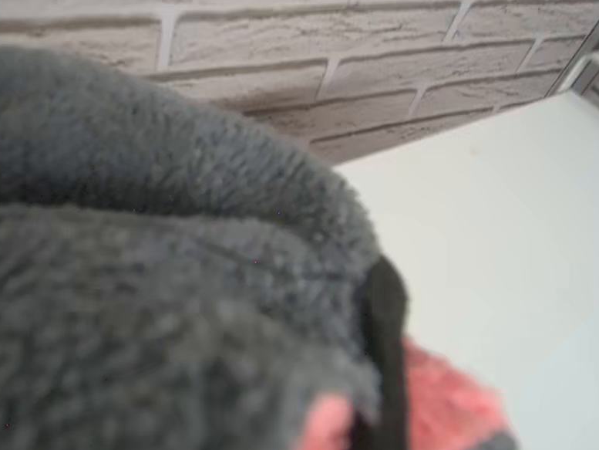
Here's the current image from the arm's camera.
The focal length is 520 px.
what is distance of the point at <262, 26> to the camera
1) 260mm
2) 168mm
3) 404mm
3) 404mm
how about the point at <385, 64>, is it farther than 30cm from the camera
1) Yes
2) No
1) Yes
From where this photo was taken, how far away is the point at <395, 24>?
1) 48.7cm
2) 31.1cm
1) 48.7cm
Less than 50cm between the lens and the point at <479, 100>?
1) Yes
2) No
2) No
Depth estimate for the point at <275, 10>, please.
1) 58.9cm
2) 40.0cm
2) 40.0cm
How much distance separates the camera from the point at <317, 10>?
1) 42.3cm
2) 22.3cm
1) 42.3cm
